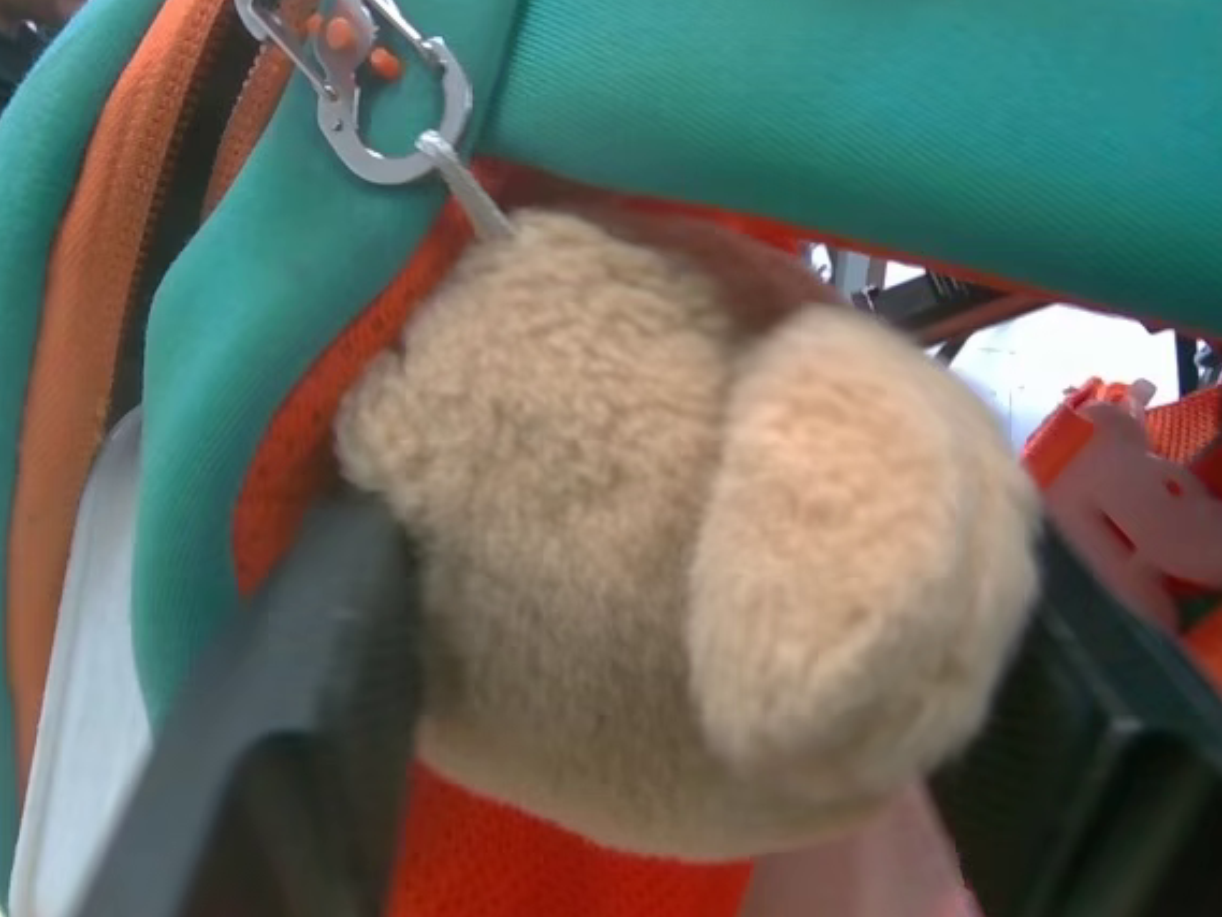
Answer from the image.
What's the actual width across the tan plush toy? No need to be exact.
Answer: 0.06 m.
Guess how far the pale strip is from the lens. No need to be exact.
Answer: 0.10 m.
